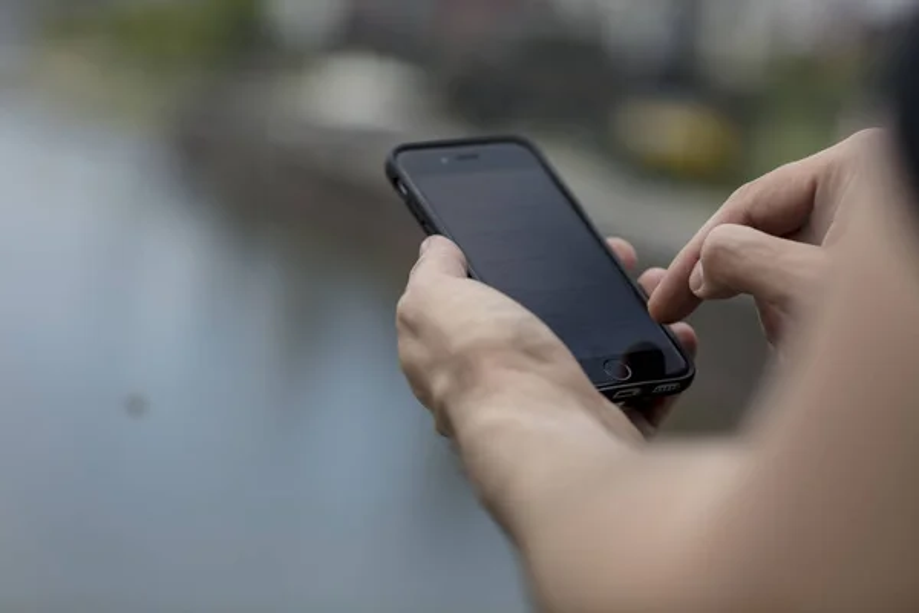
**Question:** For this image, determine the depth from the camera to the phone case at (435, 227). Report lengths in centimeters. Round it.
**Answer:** about 79 cm

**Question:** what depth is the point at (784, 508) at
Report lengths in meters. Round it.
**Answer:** about 0.49 m

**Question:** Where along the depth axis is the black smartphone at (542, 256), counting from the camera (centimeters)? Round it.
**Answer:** about 80 cm

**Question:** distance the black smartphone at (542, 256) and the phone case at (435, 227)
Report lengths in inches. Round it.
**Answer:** about 2 in

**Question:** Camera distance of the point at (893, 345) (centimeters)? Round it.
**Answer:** about 48 cm

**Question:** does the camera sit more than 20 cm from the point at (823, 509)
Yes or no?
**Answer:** yes

